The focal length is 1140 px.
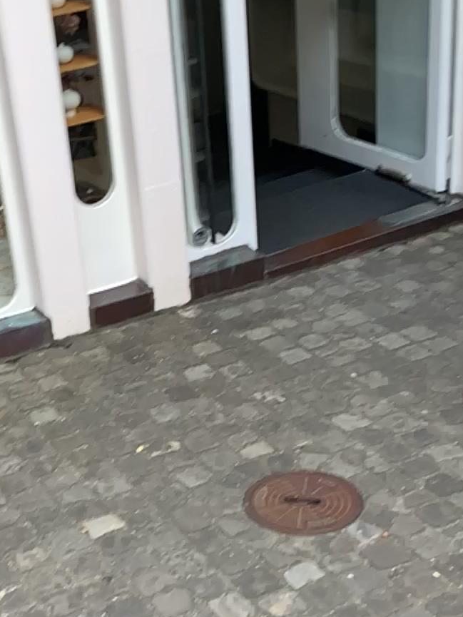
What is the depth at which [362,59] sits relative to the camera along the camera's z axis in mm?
4913

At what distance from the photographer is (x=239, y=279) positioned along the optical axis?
4.26m

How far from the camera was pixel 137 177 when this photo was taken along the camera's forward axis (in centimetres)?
384

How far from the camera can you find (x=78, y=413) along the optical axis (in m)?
3.43

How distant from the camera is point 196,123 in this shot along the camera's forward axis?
13.4 ft

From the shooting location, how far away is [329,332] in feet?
12.7

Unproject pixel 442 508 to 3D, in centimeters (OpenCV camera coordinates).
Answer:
(53, 51, 292)

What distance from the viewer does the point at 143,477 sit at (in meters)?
3.08

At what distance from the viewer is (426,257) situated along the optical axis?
444cm

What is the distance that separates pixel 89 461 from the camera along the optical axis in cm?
317

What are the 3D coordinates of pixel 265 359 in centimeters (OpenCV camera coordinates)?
(11, 17, 371)
